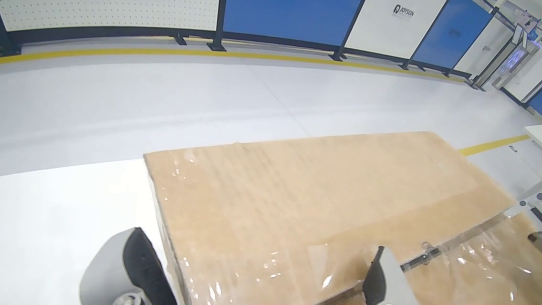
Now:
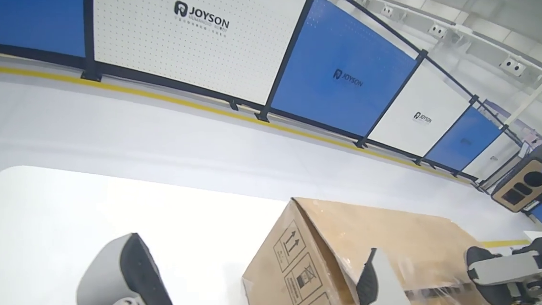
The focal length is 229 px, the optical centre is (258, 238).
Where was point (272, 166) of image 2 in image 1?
[239, 104]
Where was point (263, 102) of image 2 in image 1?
[213, 27]
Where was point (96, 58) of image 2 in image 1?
[7, 28]
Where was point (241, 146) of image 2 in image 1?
[199, 88]
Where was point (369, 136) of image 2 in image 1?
[345, 45]
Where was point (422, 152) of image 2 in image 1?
[408, 54]
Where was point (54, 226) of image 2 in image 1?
out of view
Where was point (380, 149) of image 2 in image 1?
[361, 57]
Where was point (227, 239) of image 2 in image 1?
[148, 220]
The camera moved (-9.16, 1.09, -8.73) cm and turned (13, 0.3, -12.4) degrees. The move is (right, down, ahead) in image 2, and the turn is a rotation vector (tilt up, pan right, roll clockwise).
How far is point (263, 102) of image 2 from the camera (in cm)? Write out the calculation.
Match in image 1: (213, 27)
Lens distortion: too large to triangulate
Depth ≈ 228.0 cm
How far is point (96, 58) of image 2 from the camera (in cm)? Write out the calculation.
Match in image 1: (7, 28)
Lens distortion: too large to triangulate
Depth ≈ 158.8 cm
